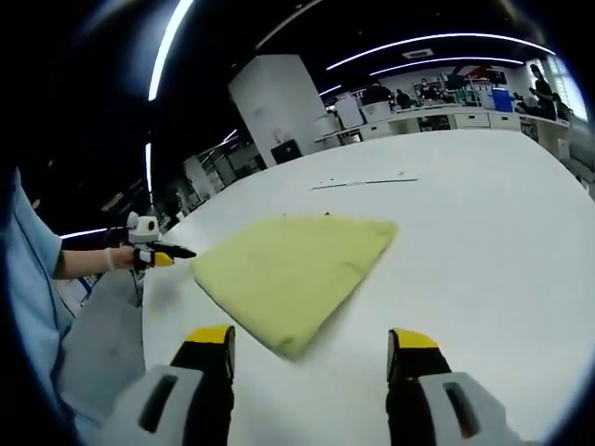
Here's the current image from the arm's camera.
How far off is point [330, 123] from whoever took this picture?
2.328 m.

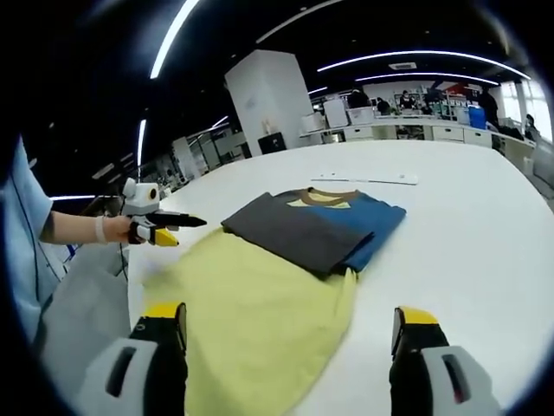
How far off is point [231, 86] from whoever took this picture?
2.683 m.

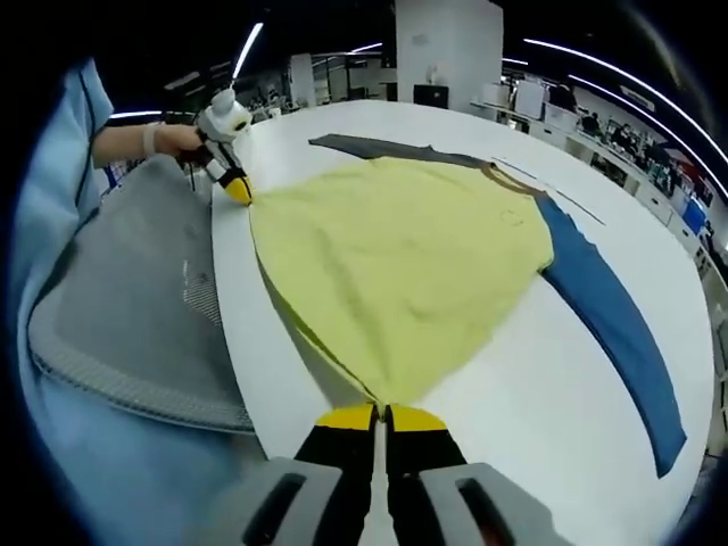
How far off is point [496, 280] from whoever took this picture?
0.193 m.

